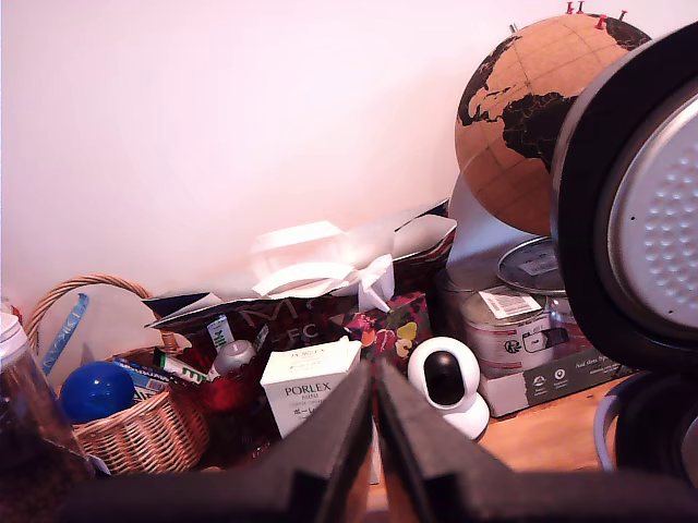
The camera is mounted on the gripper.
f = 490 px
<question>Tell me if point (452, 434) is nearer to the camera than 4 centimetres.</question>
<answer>No.</answer>
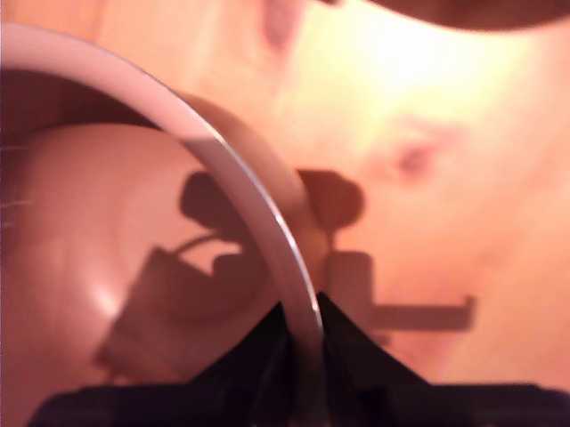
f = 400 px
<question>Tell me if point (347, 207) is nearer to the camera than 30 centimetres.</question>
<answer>Yes.</answer>
